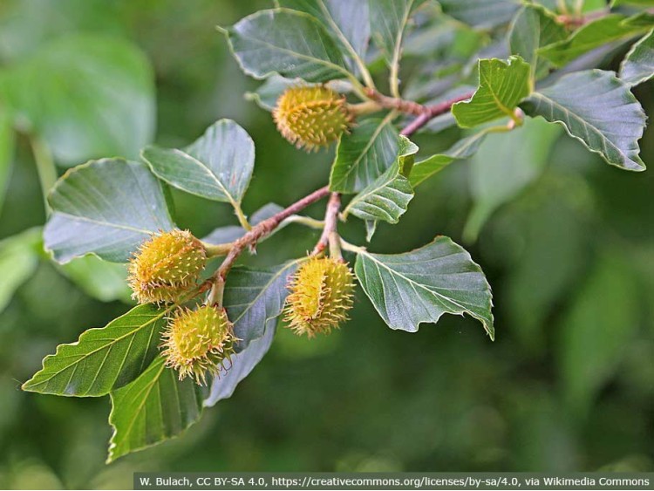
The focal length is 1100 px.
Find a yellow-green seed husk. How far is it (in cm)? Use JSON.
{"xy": [319, 296], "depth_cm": 29.8}
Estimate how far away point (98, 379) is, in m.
0.29
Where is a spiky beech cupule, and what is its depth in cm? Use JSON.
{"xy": [311, 116], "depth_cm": 33.4}
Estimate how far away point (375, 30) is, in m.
0.37
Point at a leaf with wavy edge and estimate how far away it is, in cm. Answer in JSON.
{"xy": [103, 357], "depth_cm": 29.0}
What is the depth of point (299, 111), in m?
0.34
